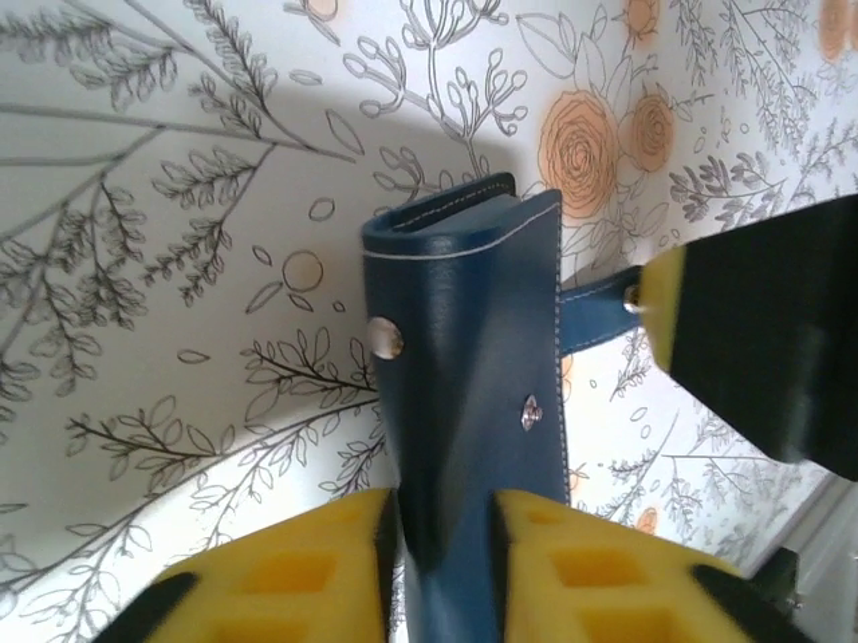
### Give me the in-plane correction for aiming the gripper at the card holder located at (469, 348). Report lengths in centimeters. Positive means right and up.
[0.5, 2.7]

### If we only count the gripper's forward direction, how far is the card holder located at (469, 348) from the fingertips? Report lengths in centimeters.
1.3

